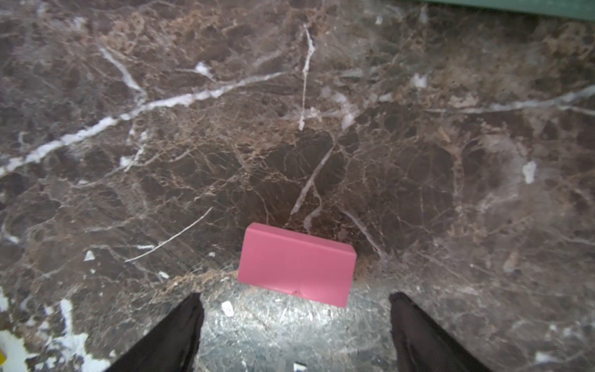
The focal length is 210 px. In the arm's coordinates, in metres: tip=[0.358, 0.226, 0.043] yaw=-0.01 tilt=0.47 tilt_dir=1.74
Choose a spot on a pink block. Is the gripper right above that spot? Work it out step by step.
Pink block: at (290, 262)
Going straight down, the gripper lands at: (299, 288)
Error right in the image ~ -0.004 m
Error up in the image ~ 0.013 m
Image right, in the arm's axes = (cos(yaw), sin(yaw)) = (cos(-0.01), sin(-0.01)) = (1.000, -0.010)
Image up, in the arm's axes = (-sin(yaw), cos(yaw)) = (0.010, 1.000)
Move = error right * image right + error up * image up = -0.004 * (1.000, -0.010) + 0.013 * (0.010, 1.000) = (-0.004, 0.013) m
Target = tip + move = (0.358, 0.226) + (-0.004, 0.013) = (0.354, 0.239) m
Distance to move = sqrt((-0.004)**2 + 0.013**2) = 0.014 m
Lined up (within 0.02 m)? 0.014 < 0.02, so yes
